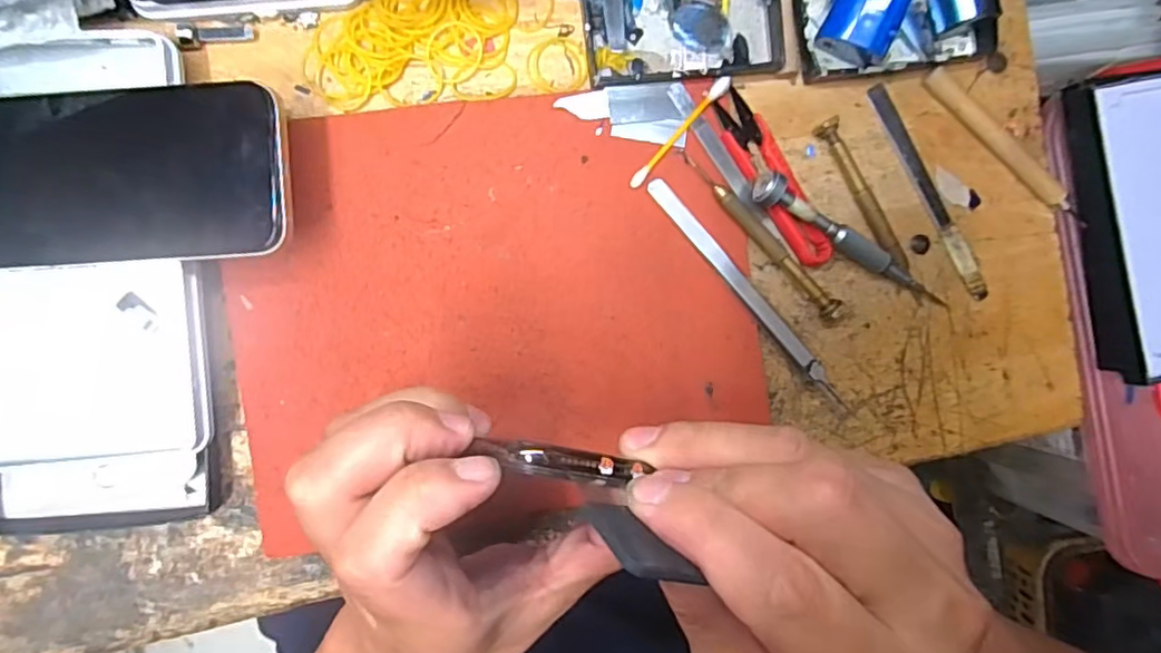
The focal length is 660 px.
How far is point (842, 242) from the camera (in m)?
0.328
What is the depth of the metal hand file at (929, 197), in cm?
35.4
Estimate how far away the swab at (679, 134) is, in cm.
32.8
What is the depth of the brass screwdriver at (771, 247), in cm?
33.4
